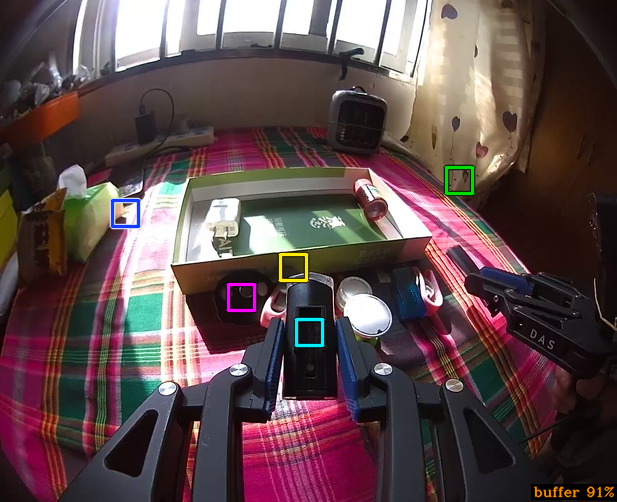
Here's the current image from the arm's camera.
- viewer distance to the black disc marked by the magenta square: 16.3 cm
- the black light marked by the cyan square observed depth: 10.9 cm
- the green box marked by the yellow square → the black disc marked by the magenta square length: 4.9 cm
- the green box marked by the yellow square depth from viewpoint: 18.8 cm
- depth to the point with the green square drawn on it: 52.0 cm
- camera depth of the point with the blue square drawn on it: 24.2 cm
